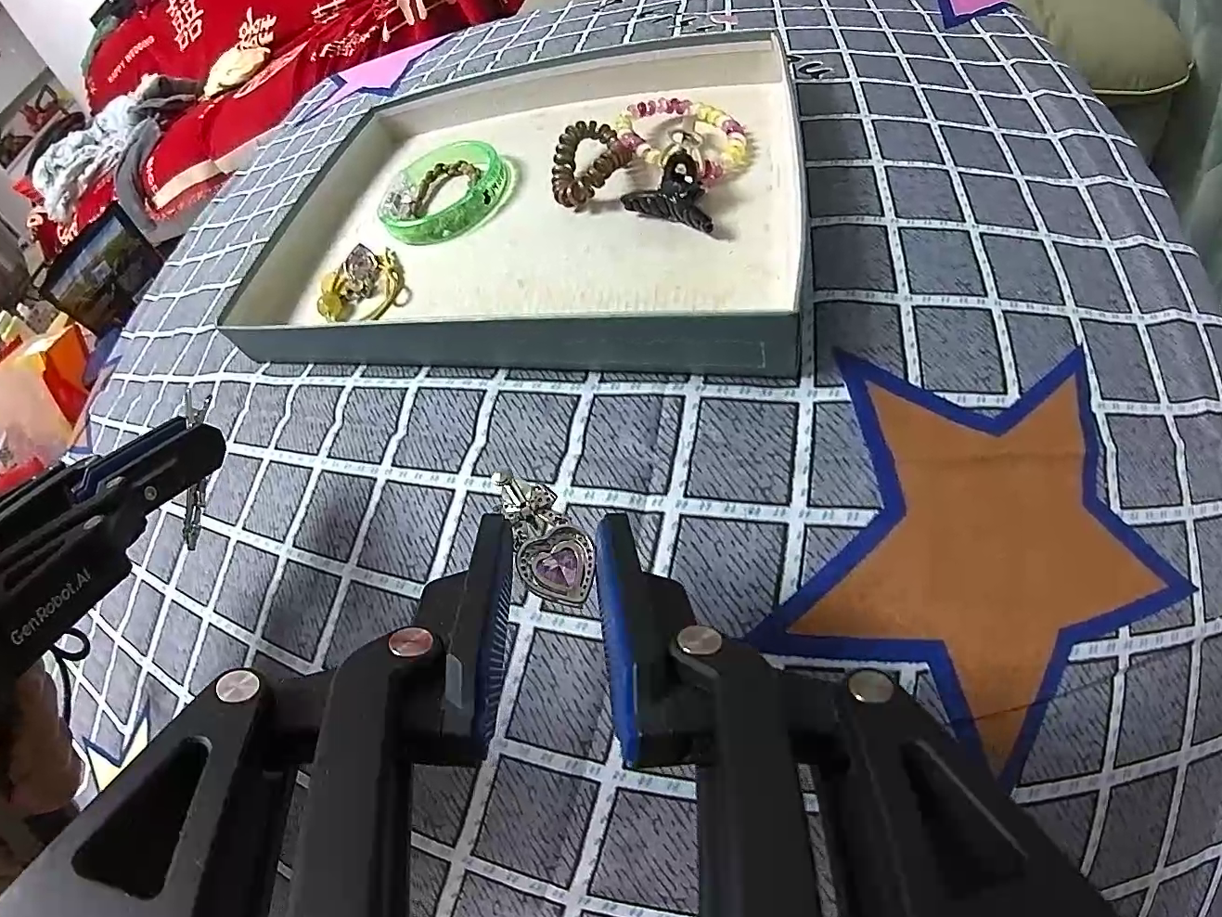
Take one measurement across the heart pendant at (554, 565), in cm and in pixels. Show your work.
Actual size ≈ 1.8 cm
Edges: (547, 598), (564, 525)
Apparent size = √((564 − 547)² + (598 − 525)²) = 75 px
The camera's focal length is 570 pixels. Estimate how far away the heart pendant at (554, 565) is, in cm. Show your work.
Distance from the camera = focal length × actual size ÷ apparent size = 570 × 1.8 ÷ 75 = 13.7 cm
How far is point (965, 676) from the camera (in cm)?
11.4
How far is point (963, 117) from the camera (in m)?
0.223
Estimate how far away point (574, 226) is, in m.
0.261
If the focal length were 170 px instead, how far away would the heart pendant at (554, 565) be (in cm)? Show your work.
Distance from the camera = focal length × actual size ÷ apparent size = 170 × 1.8 ÷ 75 = 4.1 cm
